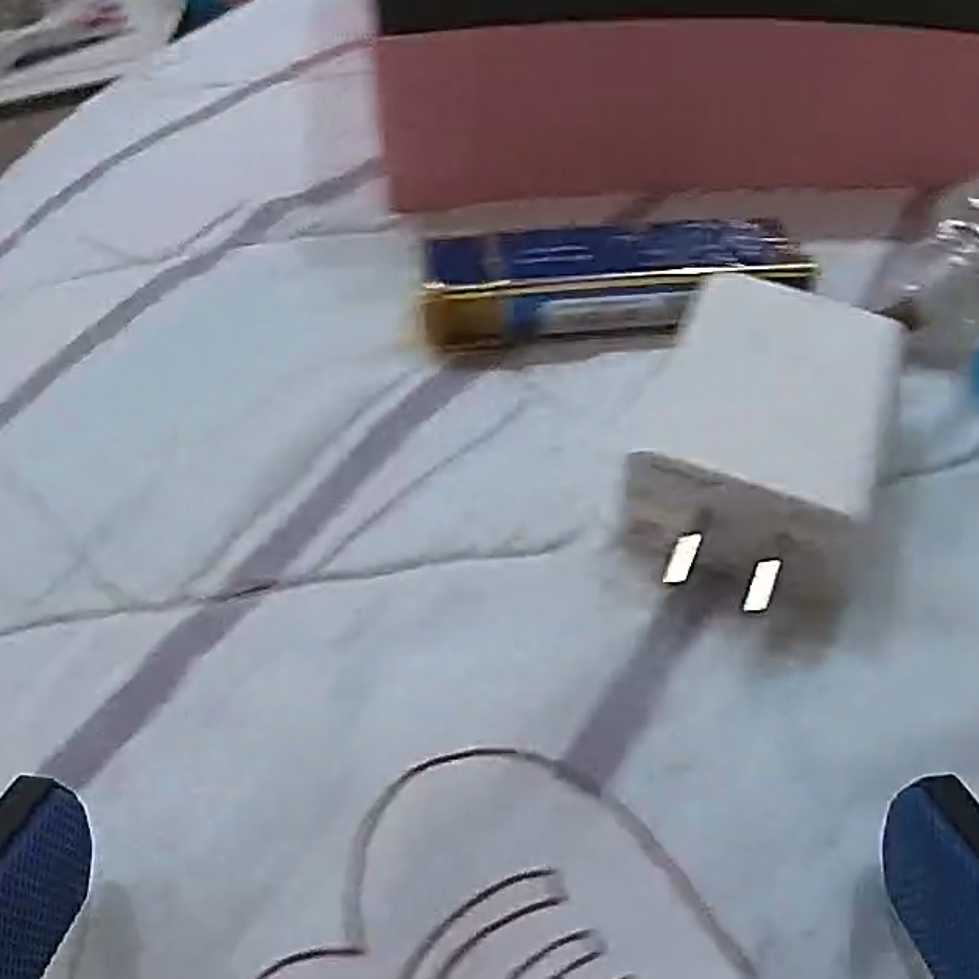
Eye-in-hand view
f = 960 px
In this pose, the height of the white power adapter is 1.8 cm.
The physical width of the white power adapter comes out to 3.7 cm.
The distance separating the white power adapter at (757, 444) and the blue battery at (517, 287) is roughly 6.0 cm.
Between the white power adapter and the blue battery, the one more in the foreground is the white power adapter.
